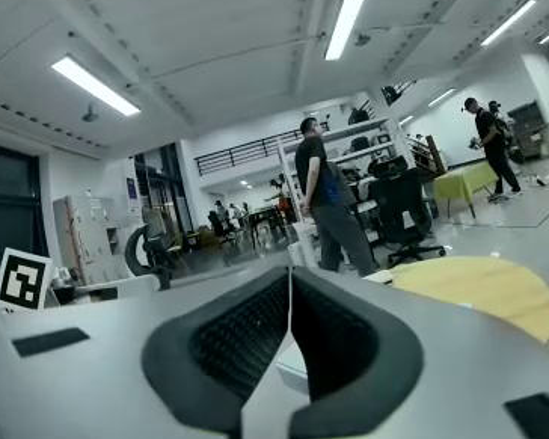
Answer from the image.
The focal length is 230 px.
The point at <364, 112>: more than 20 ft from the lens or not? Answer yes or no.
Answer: no
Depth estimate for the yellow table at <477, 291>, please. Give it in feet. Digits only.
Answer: 1.5
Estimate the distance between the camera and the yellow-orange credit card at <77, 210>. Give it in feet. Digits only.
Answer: not visible
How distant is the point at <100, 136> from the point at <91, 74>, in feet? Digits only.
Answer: 7.6
